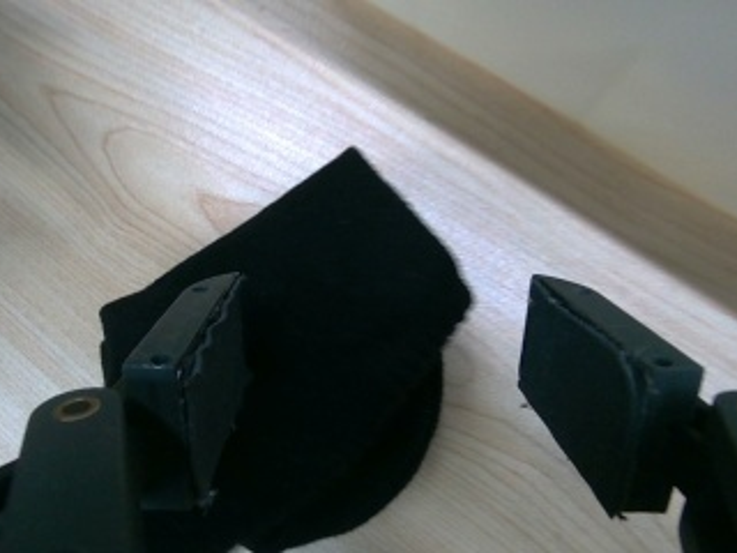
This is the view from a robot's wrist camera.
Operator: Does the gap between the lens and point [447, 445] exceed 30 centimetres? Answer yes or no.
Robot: No.
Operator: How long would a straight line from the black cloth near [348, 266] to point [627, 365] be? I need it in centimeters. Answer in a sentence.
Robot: The real-world distance between the black cloth near [348, 266] and point [627, 365] is approximately 7.9 centimetres.
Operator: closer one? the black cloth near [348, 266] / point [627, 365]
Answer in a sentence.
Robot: Of the black cloth near [348, 266] and point [627, 365], nearest the camera position is point [627, 365].
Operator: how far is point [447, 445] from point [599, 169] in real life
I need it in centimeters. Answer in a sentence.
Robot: The straight-line distance between point [599, 169] and point [447, 445] is 9.2 centimetres.
